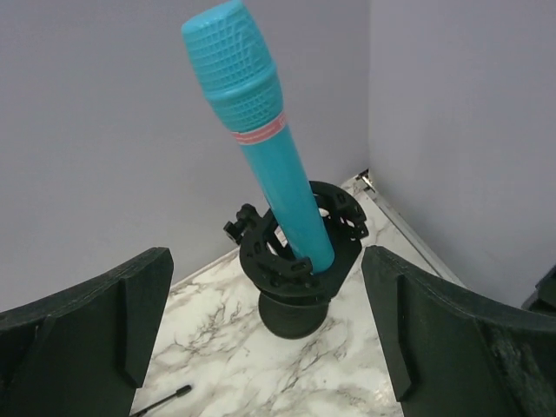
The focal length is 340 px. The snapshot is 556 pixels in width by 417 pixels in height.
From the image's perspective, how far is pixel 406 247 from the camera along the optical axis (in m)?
0.551

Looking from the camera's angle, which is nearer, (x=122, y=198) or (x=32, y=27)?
(x=32, y=27)

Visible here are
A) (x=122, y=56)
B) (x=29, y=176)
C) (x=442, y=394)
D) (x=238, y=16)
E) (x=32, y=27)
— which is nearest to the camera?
(x=442, y=394)

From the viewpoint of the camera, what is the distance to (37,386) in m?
0.067

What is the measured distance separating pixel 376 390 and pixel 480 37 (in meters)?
0.427

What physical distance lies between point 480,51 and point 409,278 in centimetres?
29.3

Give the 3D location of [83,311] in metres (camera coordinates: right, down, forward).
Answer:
(-0.048, 0.025, 0.083)

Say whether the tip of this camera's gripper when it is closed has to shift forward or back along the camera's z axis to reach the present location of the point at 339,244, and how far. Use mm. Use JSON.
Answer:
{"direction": "forward", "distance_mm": 135}

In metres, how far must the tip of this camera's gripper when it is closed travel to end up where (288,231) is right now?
0.104

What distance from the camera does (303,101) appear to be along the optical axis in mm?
460

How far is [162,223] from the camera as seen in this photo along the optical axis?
0.497 meters

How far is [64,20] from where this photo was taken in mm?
276

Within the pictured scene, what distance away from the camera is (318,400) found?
46.3cm

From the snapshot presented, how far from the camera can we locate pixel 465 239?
1.559 feet

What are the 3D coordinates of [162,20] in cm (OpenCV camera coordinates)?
(-10.7, -17.4, 30.8)

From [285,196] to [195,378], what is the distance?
1.334ft

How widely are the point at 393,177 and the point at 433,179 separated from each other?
0.105 meters

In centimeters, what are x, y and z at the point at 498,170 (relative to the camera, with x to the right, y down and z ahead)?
(22.9, -4.2, 35.5)

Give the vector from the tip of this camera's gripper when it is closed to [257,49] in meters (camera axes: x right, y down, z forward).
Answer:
(-0.005, -0.100, 0.021)

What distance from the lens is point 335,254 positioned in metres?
0.281

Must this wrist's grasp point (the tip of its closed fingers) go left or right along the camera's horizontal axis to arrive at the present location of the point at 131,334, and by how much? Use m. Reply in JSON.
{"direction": "left", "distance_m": 0.042}

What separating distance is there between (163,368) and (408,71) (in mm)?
545

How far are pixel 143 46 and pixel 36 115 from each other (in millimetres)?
119

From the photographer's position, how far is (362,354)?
481 millimetres

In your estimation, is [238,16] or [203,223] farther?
[203,223]

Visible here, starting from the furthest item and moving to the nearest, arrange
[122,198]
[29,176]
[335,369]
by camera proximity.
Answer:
[335,369] → [122,198] → [29,176]

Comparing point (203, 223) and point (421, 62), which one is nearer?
point (421, 62)
